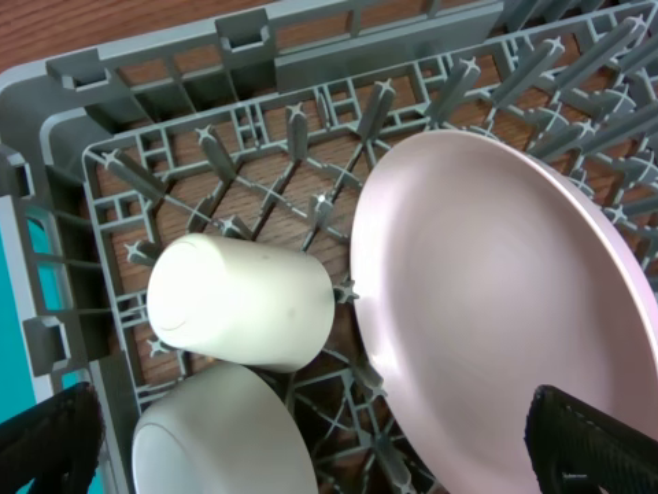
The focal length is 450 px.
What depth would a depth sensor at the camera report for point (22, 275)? The camera is 21.9 cm from point (22, 275).
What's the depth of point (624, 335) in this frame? It's 15.1 cm away.
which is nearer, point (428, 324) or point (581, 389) Point (581, 389), it seems.
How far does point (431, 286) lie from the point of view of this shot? Looks like 24.9 cm.
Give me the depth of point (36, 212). Depth: 25.0 cm.
